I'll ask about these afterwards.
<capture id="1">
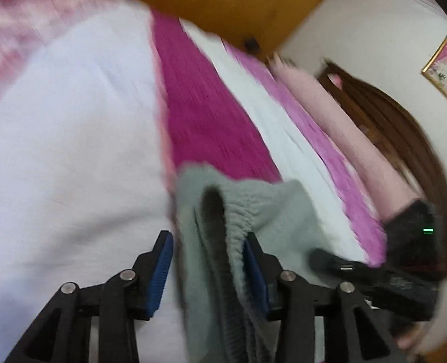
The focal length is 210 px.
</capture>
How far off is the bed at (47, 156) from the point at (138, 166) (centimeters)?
7.9
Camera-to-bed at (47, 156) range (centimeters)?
10.9
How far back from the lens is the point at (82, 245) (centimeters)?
9.8
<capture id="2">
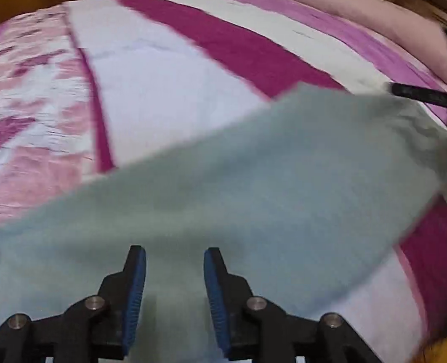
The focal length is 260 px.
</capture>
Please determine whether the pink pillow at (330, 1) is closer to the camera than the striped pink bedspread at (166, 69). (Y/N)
N.
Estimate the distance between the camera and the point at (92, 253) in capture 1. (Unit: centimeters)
10.0
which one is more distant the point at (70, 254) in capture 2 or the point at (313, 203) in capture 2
point at (313, 203) in capture 2
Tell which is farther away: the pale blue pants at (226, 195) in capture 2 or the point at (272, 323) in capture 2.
pale blue pants at (226, 195) in capture 2
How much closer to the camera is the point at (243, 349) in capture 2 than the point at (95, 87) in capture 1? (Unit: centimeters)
11.2
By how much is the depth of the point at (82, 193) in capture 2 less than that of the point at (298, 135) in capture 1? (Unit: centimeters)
36.3
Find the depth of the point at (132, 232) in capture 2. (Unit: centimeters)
18.8
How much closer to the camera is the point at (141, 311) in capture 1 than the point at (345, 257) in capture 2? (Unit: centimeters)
14.8
